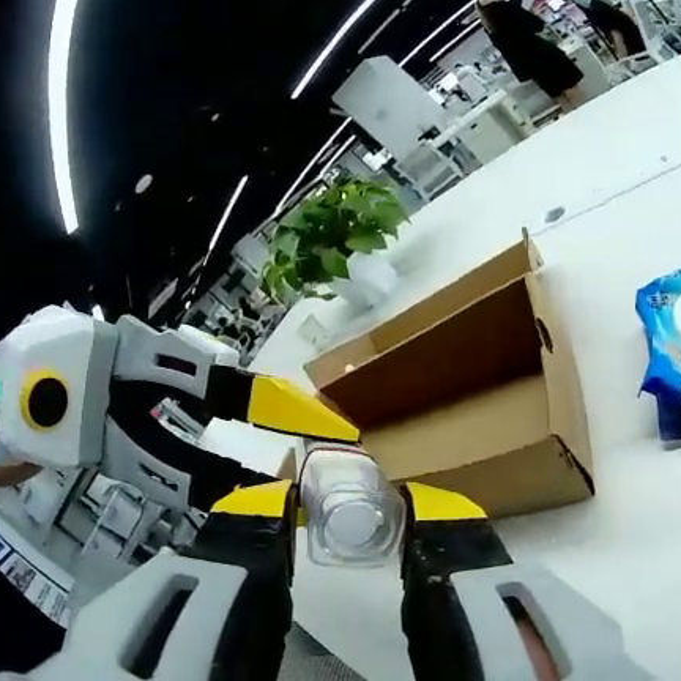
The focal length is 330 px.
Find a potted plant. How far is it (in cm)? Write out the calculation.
Position in the image: (327, 243)
Opposite edges: (276, 231), (383, 248)
Size in pixels = √((383 − 276)² + (248 − 231)²) = 108 px
Physical size ≈ 23.4 cm
Distance from the camera = focal length × physical size ÷ size in pixels = 330 × 23.4 ÷ 108 = 71.5 cm
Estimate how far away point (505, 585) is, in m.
0.05
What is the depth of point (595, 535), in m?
0.13
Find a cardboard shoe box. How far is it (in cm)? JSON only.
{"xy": [461, 393], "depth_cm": 34.3}
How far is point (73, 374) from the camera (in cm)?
11.1
